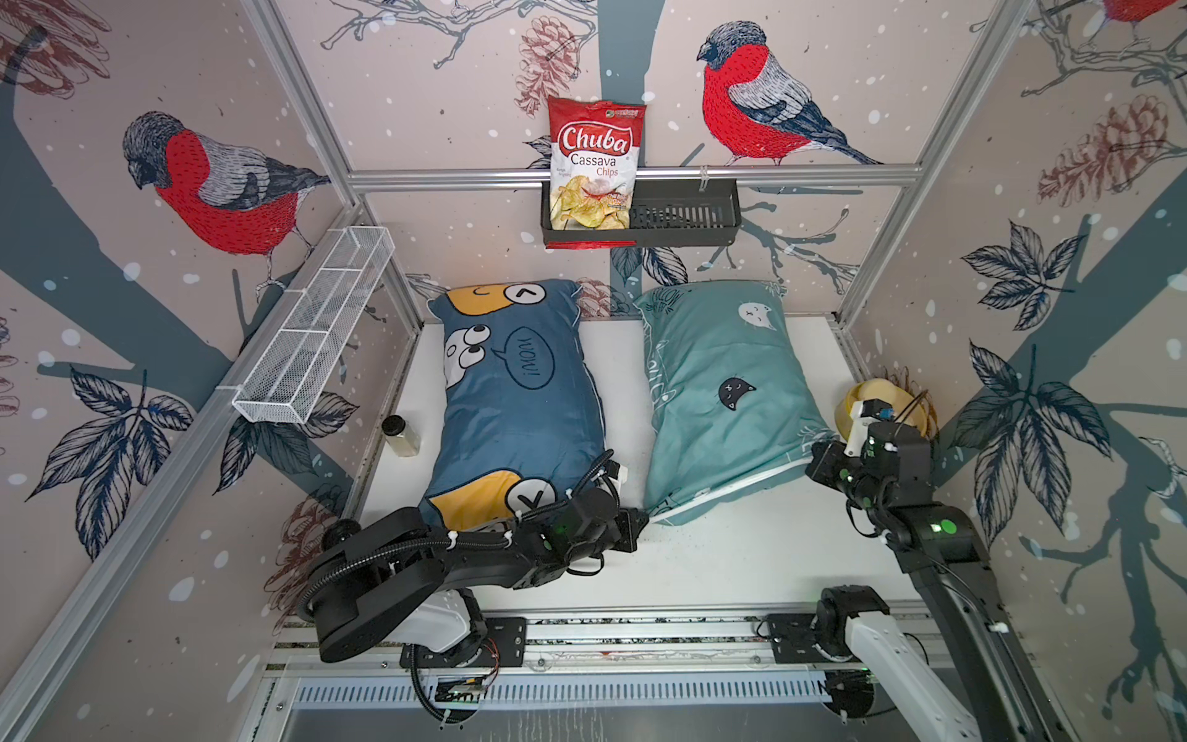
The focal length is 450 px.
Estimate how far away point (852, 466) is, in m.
0.64
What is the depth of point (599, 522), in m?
0.65
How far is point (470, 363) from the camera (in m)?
0.94
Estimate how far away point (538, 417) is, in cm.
87.9
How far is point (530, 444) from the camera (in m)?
0.86
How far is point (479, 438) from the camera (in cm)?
85.5
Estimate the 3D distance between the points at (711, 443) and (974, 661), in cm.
45.0
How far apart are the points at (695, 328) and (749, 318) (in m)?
0.12
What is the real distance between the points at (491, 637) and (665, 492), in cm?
38.2
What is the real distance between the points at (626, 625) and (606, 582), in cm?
7.7
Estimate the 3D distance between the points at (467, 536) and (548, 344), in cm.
52.7
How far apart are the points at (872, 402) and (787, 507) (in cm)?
34.0
